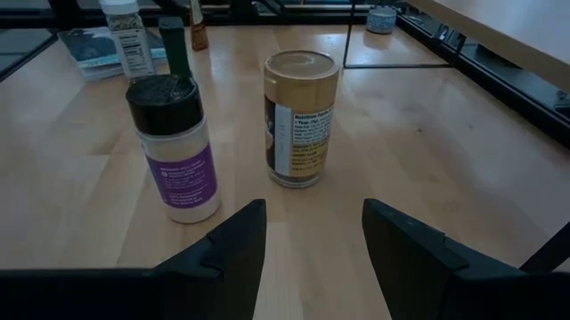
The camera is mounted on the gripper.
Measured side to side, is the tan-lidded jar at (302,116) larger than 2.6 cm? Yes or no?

Yes.

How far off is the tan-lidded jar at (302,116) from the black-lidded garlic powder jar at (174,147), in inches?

I get 3.8 in.

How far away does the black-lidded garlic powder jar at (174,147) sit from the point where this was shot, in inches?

7.4 in, roughly.

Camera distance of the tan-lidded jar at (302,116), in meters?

Close to 0.224 m.

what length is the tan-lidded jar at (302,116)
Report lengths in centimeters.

close to 12.1 cm

